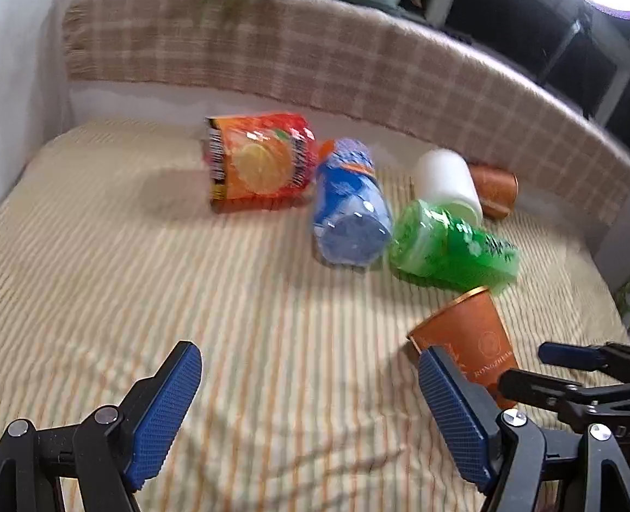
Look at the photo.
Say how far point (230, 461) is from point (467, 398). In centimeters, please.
~14.4 cm
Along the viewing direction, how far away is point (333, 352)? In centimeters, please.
~23.0 cm
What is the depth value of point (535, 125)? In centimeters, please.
~35.7 cm
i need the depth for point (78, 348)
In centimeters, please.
~17.5 cm
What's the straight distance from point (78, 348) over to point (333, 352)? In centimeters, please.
~17.8 cm
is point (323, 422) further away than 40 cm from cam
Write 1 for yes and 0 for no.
0
